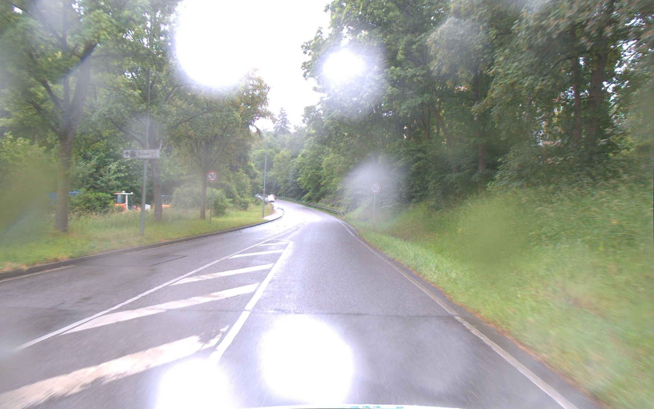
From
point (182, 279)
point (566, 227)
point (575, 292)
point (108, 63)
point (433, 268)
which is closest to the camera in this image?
point (575, 292)

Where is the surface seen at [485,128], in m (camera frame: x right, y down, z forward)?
(7.90, -3.56, 28.31)

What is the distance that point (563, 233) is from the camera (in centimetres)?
1295

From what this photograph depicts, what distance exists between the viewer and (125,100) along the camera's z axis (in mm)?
23707

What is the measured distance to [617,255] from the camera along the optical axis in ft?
31.1

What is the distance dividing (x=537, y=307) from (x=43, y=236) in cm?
1290

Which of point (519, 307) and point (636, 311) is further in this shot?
point (519, 307)

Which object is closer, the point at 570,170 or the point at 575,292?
the point at 575,292

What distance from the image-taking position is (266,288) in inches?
391

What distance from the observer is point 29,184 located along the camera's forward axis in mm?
51162

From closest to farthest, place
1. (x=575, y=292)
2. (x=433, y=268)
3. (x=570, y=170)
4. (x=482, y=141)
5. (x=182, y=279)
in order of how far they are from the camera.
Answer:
1. (x=575, y=292)
2. (x=182, y=279)
3. (x=433, y=268)
4. (x=570, y=170)
5. (x=482, y=141)

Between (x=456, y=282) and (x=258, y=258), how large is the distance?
22.8 ft

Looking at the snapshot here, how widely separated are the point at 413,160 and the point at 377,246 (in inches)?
892

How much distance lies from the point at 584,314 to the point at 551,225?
291 inches

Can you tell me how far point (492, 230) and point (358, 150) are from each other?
33.8 m

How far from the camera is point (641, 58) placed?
30.8 feet

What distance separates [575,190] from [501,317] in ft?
32.1

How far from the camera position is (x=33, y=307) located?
793cm

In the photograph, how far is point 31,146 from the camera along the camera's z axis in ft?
185

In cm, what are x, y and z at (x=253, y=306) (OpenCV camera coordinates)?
(-117, 150, 823)

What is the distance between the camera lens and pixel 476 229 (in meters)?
20.7

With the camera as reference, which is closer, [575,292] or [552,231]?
[575,292]

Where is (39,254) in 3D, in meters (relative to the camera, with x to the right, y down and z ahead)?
(-6.60, 1.14, 12.38)
